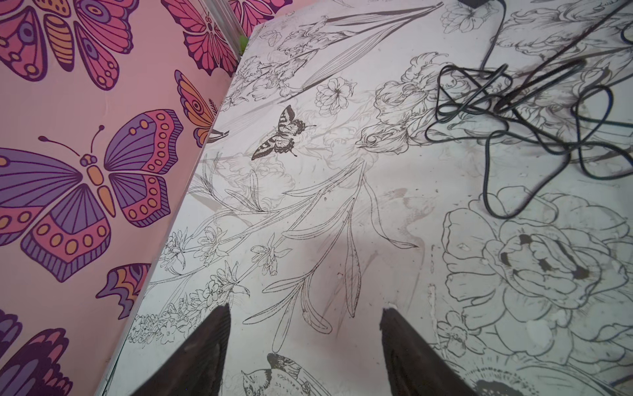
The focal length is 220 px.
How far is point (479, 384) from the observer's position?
0.427ft

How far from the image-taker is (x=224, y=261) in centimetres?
23.7

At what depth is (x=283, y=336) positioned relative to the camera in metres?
0.182

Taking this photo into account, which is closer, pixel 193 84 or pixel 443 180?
pixel 443 180

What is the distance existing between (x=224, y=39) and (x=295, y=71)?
0.276m

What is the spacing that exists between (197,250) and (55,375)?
199mm

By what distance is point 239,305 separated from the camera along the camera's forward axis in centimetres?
20.8

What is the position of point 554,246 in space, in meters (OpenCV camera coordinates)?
(0.164, 0.032, 0.145)

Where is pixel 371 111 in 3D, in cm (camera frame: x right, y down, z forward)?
(7.7, -8.8, 25.5)

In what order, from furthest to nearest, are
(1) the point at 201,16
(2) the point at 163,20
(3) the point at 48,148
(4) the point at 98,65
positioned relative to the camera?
(1) the point at 201,16, (2) the point at 163,20, (4) the point at 98,65, (3) the point at 48,148

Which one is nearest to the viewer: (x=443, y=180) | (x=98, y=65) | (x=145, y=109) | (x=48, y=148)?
(x=443, y=180)

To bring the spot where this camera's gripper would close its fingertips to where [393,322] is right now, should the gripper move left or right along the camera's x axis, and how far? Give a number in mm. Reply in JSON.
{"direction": "right", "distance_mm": 34}

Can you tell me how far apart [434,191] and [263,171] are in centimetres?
18.4

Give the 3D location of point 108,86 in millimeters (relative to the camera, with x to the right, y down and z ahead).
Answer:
(-262, -135, 299)

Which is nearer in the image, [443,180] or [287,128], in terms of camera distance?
[443,180]

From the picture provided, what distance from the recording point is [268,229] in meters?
0.234

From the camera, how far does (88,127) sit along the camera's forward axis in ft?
0.914

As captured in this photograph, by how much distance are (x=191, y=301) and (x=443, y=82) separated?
34.0cm

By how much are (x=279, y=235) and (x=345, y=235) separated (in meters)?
0.067

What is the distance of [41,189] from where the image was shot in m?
0.239

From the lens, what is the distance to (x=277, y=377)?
6.70 inches

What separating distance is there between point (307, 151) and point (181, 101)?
284 millimetres

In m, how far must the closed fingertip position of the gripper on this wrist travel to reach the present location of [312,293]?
0.099

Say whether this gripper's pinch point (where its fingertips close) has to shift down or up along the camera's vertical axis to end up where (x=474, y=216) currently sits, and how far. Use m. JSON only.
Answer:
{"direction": "up", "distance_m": 0.035}

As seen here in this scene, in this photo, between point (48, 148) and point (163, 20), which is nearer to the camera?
point (48, 148)

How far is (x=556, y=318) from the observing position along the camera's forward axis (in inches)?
5.15

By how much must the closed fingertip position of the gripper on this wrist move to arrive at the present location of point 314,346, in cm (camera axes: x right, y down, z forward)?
(0.9, 5.9, 7.6)
